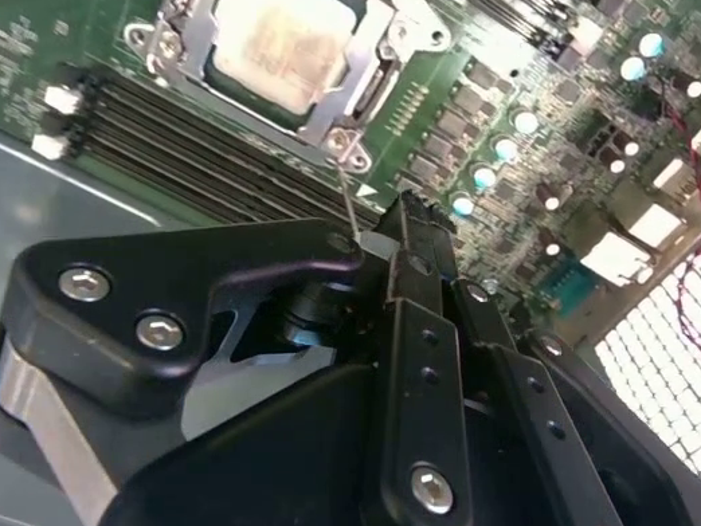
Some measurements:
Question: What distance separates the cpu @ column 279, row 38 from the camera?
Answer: About 187 mm from the camera.

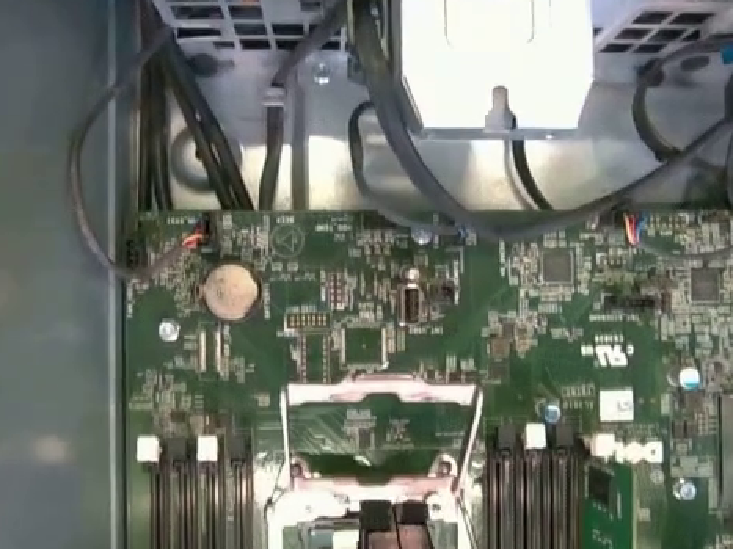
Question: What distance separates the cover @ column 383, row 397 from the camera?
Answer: About 233 mm from the camera.

